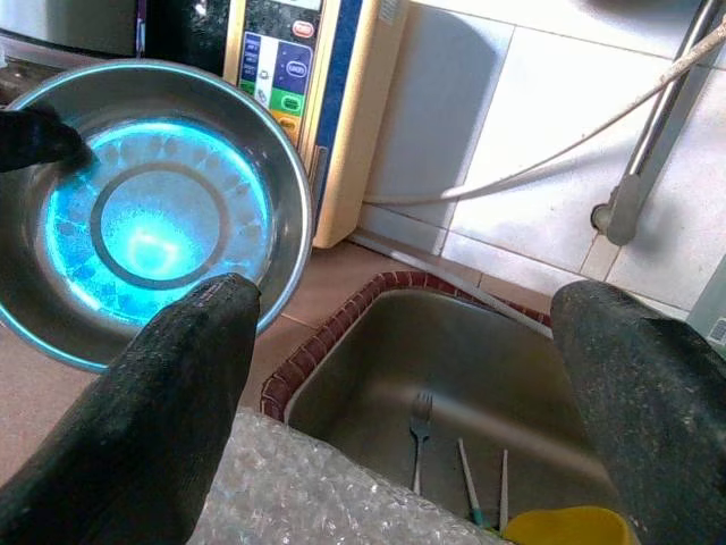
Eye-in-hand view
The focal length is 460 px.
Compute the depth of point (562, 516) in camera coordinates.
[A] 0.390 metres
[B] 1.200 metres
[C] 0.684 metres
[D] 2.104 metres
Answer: A
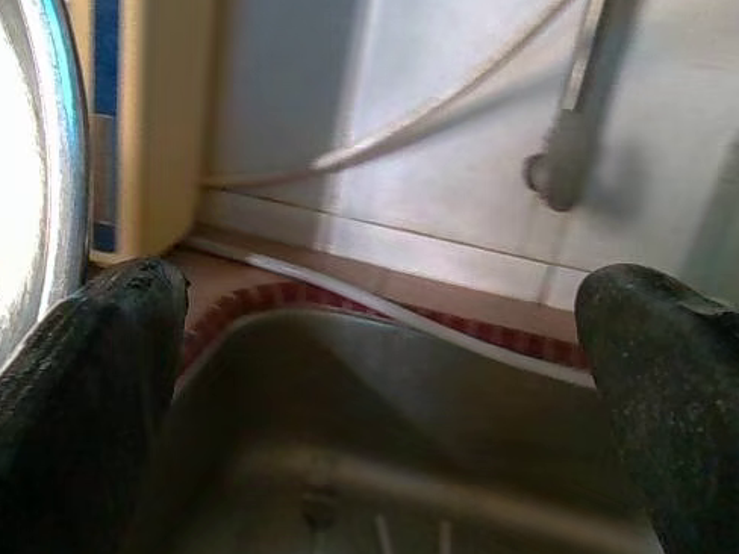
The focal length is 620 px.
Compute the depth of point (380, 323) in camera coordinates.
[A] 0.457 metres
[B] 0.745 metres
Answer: A
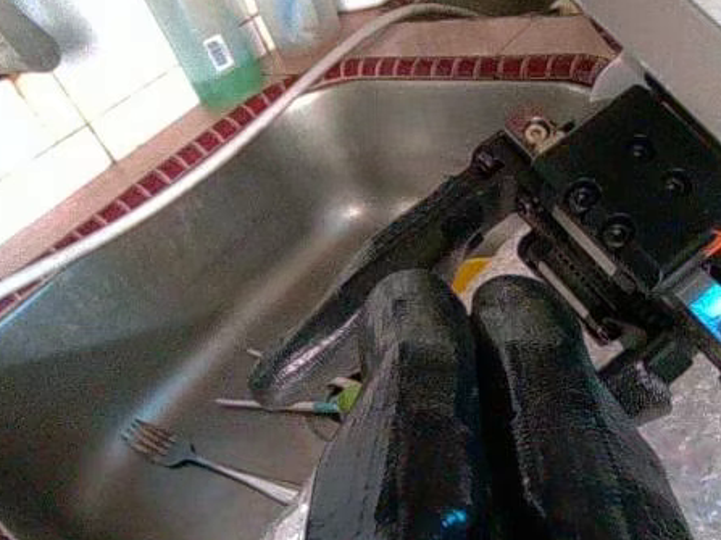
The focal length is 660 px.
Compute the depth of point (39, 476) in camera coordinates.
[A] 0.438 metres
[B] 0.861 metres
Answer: A
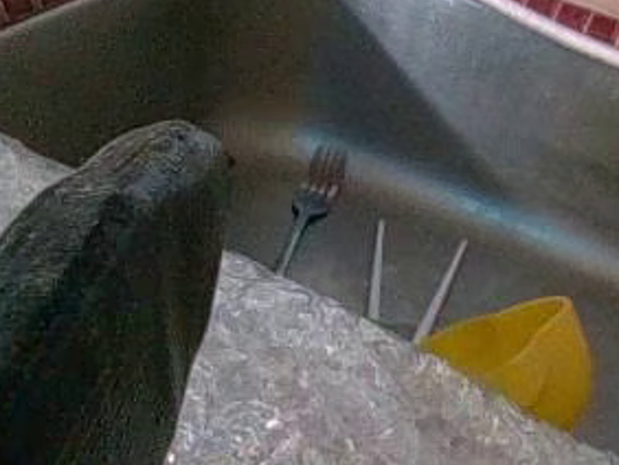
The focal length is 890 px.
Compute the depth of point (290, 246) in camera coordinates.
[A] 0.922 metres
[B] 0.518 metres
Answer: B
